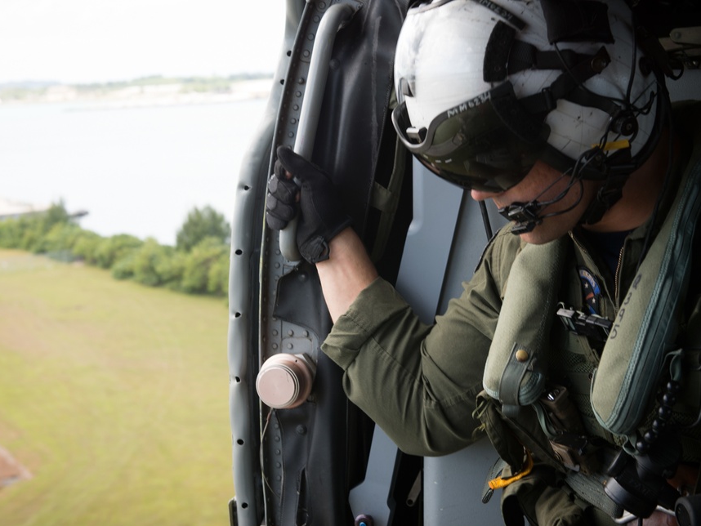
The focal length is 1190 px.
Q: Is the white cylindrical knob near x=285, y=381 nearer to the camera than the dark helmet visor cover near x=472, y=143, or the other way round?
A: the dark helmet visor cover
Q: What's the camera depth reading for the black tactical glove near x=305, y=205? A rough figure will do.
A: ~6 feet
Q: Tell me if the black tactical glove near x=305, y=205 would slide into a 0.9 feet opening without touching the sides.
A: yep
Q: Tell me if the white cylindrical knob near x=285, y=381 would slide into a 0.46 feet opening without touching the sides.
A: yep
